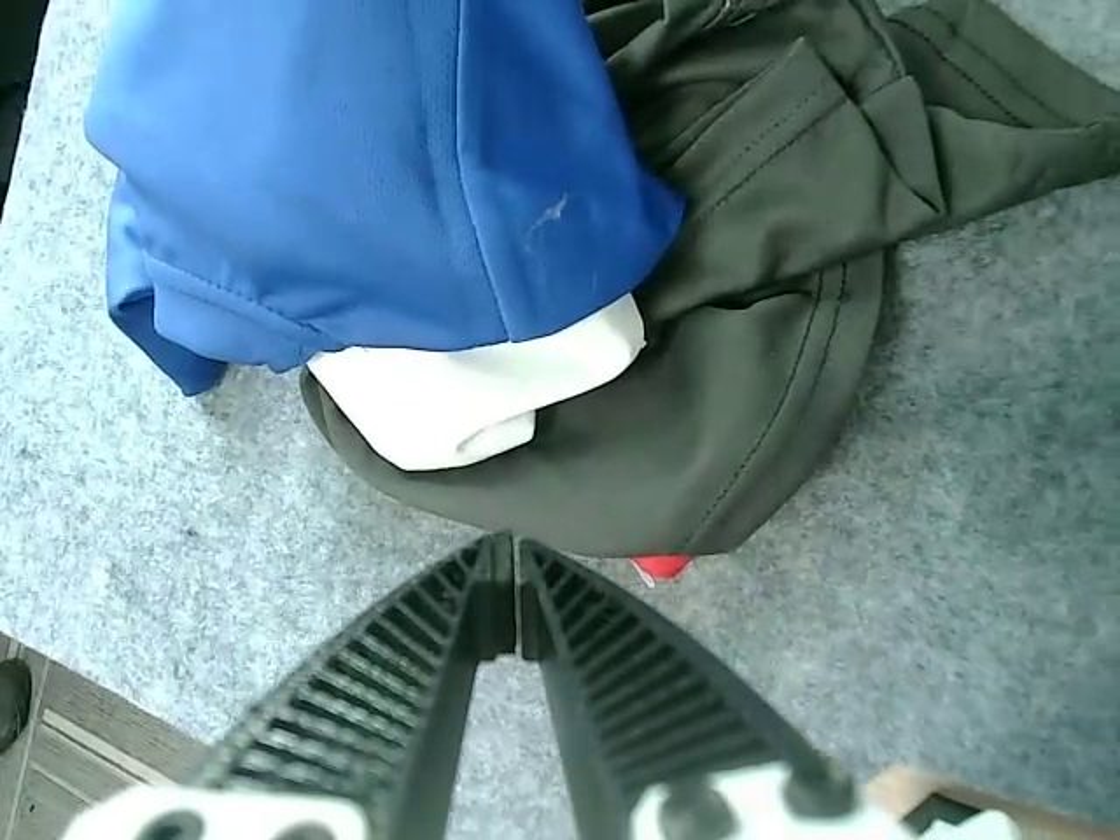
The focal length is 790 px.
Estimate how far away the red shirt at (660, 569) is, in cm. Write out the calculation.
Actual size ≈ 1.4 cm
Opposite edges: (638, 571), (685, 568)
Apparent size = sqrt((685 - 638)^2 + (571 - 568)^2) = 47 px
Depth = focal length * actual size / apparent size = 790 * 1.4 / 47 = 23.5 cm
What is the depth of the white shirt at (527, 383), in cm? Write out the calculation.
Actual size ≈ 8.3 cm
Opposite edges: (349, 418), (629, 364)
Apparent size = sqrt((629 - 349)^2 + (418 - 364)^2) = 285 px
Depth = focal length * actual size / apparent size = 790 * 8.3 / 285 = 23.0 cm
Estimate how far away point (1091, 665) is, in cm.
20.6
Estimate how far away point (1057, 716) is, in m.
0.208
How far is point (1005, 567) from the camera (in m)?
0.215
